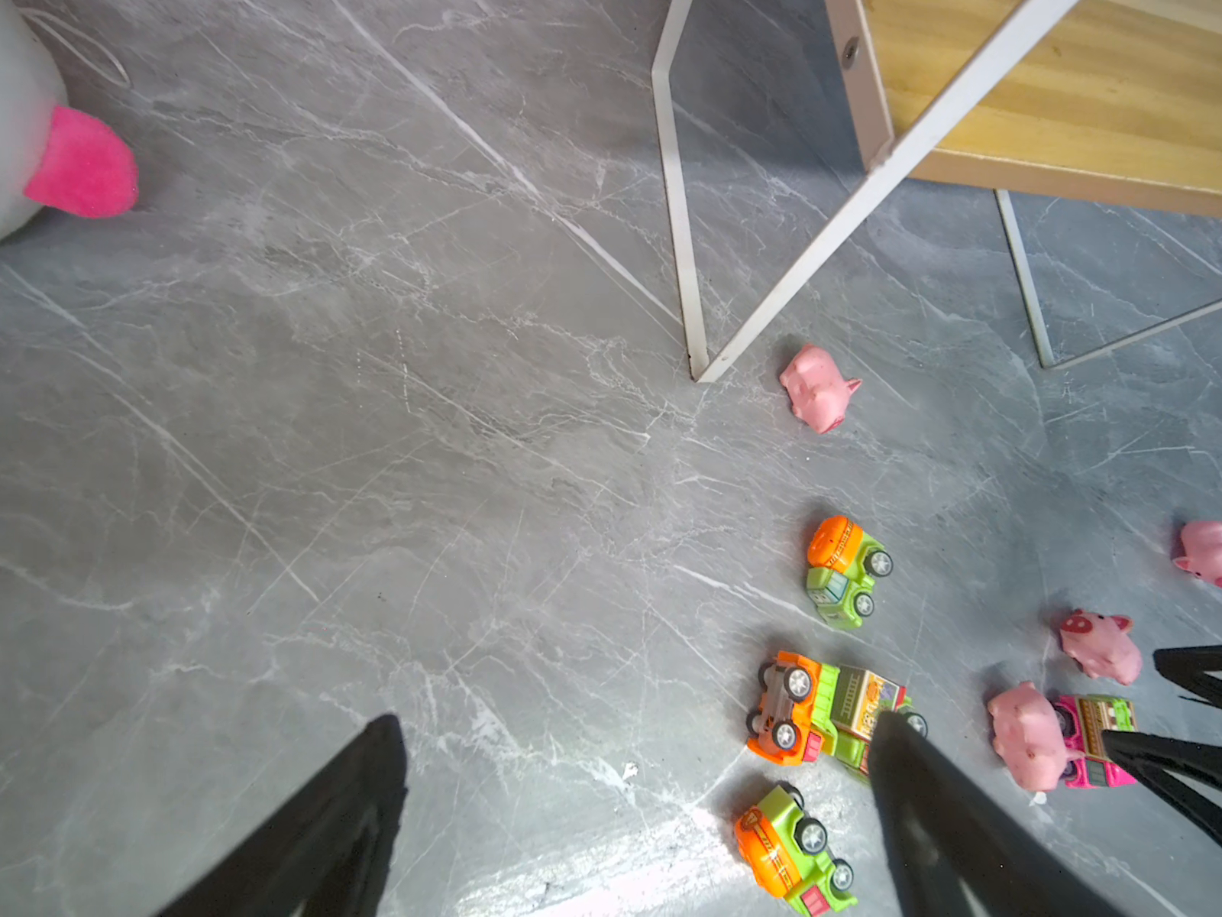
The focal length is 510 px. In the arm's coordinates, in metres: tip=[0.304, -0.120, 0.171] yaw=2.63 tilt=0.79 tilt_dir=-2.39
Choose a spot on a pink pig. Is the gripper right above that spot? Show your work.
Pink pig: at (813, 383)
Spot straight below the gripper: (546, 661)
Error right in the image ≈ 0.140 m
Error up in the image ≈ 0.135 m
Image right, in the arm's axes = (cos(yaw), sin(yaw)) = (cos(2.63), sin(2.63)) = (-0.872, 0.490)
Image up, in the arm's axes = (-sin(yaw), cos(yaw)) = (-0.490, -0.872)
Move = error right * image right + error up * image up = 0.140 * (-0.872, 0.490) + 0.135 * (-0.490, -0.872) = (-0.188, -0.049) m
New position = tip + move = (0.304, -0.120) + (-0.188, -0.049) = (0.116, -0.169) m
Length of the move = sqrt((-0.188)^2 + (-0.049)^2) = 0.194 m
Lined up (within 0.02 m)? 0.194 >= 0.02, so no
